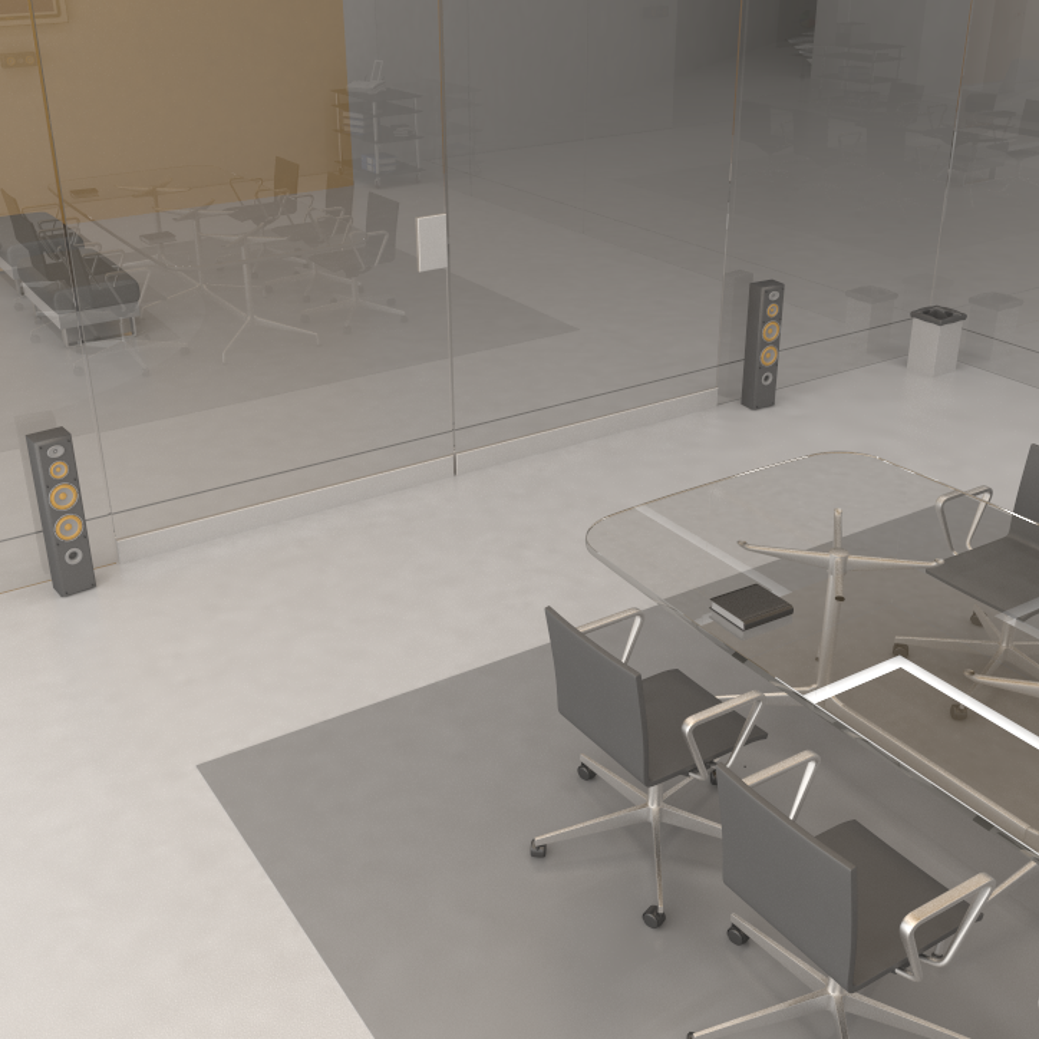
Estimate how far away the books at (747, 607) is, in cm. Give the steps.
Edge pixels: (710, 600), (793, 610)
Actual size: about 24.5 cm
Apparent size = sqrt((793 - 710)^2 + (610 - 600)^2) = 84 px
Focal length: about 1270 px
Depth = focal length * actual size / apparent size = 1270 * 24.5 / 84 = 370.4 cm
